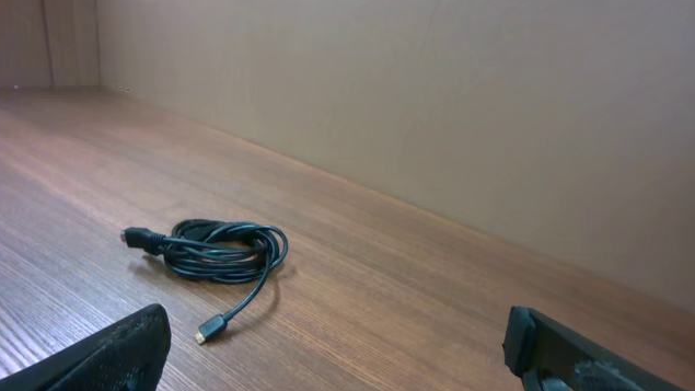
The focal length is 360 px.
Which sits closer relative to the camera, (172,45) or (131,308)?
(131,308)

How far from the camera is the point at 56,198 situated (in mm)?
438

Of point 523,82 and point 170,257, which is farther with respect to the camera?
point 523,82

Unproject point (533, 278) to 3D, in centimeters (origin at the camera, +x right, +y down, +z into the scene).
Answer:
(26.5, 11.8, 50.6)

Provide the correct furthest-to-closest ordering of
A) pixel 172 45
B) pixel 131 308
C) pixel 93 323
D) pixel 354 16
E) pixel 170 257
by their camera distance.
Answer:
pixel 172 45 → pixel 354 16 → pixel 170 257 → pixel 131 308 → pixel 93 323

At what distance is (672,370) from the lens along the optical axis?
15.48 inches

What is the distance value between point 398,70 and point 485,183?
23.6cm

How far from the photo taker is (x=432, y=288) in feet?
1.438

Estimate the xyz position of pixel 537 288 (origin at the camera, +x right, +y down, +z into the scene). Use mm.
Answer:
(260, 127, 485)

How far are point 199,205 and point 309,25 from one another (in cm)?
37.8

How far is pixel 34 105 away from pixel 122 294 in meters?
0.627

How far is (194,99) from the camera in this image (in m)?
0.812

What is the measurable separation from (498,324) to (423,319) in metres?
0.092

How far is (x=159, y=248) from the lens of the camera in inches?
13.84

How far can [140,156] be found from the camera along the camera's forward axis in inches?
23.42

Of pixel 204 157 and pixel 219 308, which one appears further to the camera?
pixel 204 157

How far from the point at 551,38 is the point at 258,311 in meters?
0.516

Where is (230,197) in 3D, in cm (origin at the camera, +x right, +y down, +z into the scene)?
(-17.8, 0.3, 53.6)

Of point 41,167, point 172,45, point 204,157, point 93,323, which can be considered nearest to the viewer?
point 93,323

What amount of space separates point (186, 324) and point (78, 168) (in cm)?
36.2

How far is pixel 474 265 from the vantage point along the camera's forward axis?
507 mm

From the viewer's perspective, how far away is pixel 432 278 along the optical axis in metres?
0.457

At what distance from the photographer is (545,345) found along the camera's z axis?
81 millimetres
